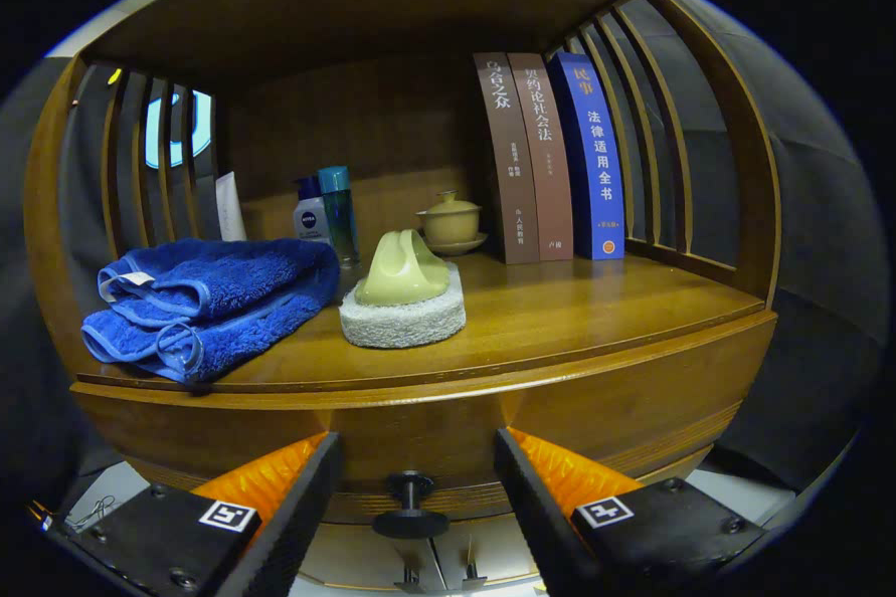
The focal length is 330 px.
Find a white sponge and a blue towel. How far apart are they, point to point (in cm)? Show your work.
White sponge: pixel (381, 326), depth ≈ 16.6 cm
Blue towel: pixel (220, 295), depth ≈ 16.6 cm
Gap across the image ≈ 9.7 cm
Depth gap = 16.6 − 16.6 = 0.0 cm
Straight-line distance = √(gap across the image² + depth gap²) = √(9.7² + 0.0²) = 9.7 cm
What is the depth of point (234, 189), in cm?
35.1
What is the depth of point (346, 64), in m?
0.364
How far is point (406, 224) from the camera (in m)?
0.461
